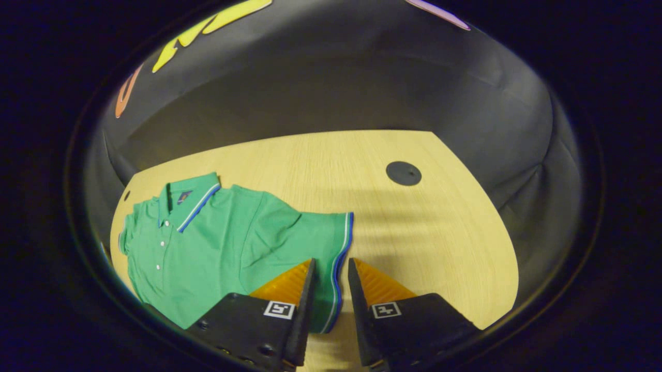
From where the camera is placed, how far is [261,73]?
0.18 metres

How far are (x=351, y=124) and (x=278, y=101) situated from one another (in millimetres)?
154

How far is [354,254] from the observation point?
151 millimetres

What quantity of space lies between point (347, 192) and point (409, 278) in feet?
0.45

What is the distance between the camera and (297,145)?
0.30m

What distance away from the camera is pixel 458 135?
0.27 m

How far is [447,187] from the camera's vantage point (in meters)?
0.20

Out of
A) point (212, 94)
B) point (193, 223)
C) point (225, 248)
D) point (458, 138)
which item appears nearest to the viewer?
point (225, 248)

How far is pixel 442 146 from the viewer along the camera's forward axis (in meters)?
0.28

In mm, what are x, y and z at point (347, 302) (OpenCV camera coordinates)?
(14, 114, 115)

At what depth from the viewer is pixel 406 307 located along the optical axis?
2.21 inches

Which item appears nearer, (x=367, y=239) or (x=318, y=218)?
(x=367, y=239)

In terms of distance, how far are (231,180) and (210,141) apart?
0.18 meters

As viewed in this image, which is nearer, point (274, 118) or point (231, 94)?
point (231, 94)

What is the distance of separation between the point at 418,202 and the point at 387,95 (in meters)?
0.22

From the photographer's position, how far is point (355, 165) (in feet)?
0.81

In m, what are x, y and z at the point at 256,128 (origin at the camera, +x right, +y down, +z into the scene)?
(-0.157, -0.147, 0.296)

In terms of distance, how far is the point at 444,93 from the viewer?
0.21 meters

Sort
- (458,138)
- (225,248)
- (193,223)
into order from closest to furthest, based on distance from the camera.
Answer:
1. (225,248)
2. (193,223)
3. (458,138)

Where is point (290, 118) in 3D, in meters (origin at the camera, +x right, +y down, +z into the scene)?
(-0.080, -0.159, 0.286)

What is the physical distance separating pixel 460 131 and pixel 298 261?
410 millimetres

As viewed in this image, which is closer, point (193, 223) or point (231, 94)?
point (193, 223)

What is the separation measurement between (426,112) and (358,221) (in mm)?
295
